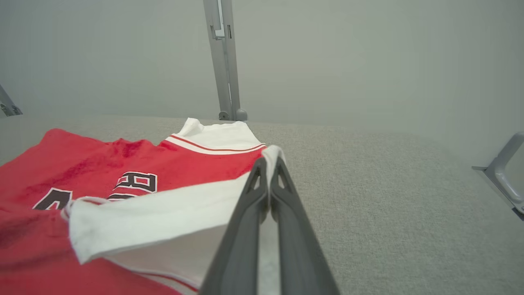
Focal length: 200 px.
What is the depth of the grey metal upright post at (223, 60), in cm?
55.8
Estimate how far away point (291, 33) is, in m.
0.500
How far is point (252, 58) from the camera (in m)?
0.549
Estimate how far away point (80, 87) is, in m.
0.641
